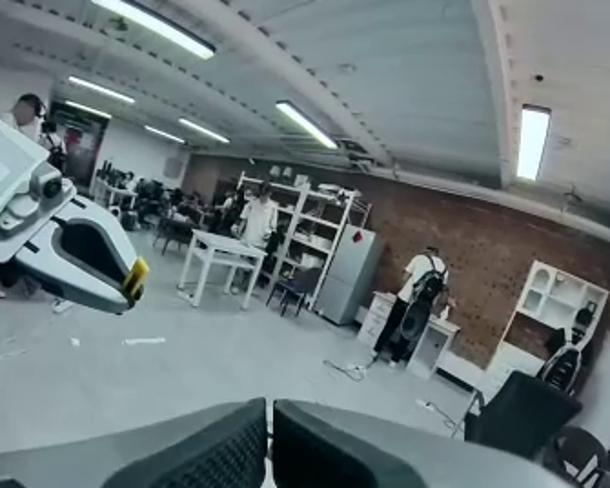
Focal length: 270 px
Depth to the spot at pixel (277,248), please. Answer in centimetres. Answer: 560.7
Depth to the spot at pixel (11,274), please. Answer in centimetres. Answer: 14.1
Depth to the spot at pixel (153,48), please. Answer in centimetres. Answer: 337.1
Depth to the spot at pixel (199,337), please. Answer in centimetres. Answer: 255.1
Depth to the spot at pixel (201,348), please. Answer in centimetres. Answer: 236.8
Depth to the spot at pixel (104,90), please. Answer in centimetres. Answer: 431.1
